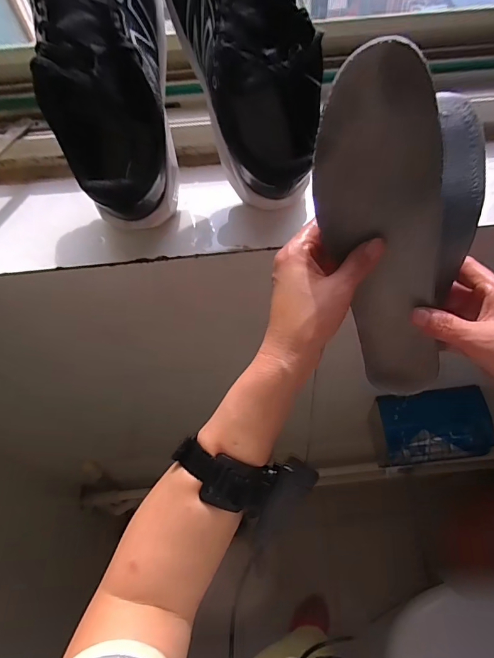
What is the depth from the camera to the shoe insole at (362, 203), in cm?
30.8
